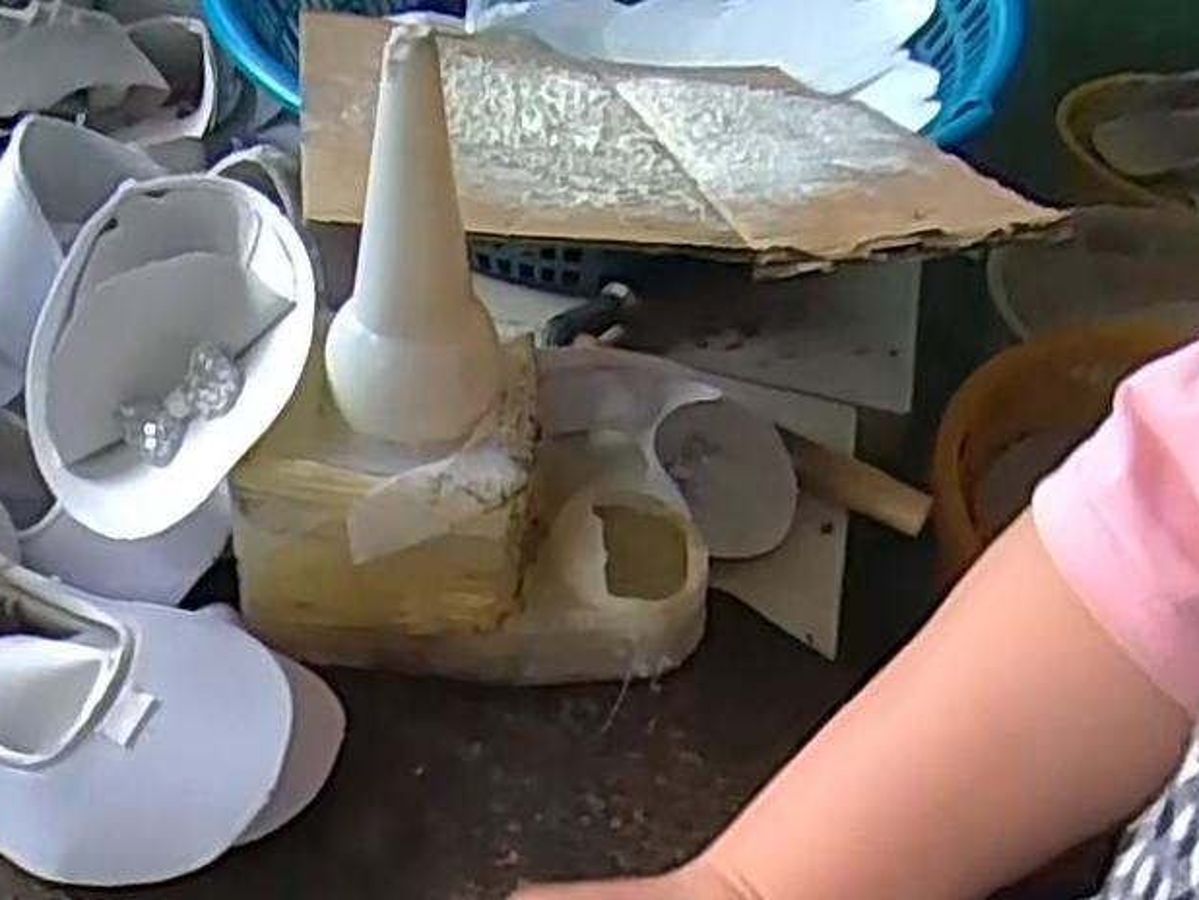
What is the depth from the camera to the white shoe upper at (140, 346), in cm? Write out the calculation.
Edges: (163, 177), (163, 532)
True span parallel to the image plane ≈ 15.2 cm
Apparent span = 532 - 177 = 355 px
Focal length ≈ 1290 px
Depth = focal length × true span / apparent span = 1290 × 15.2 / 355 = 55.2 cm
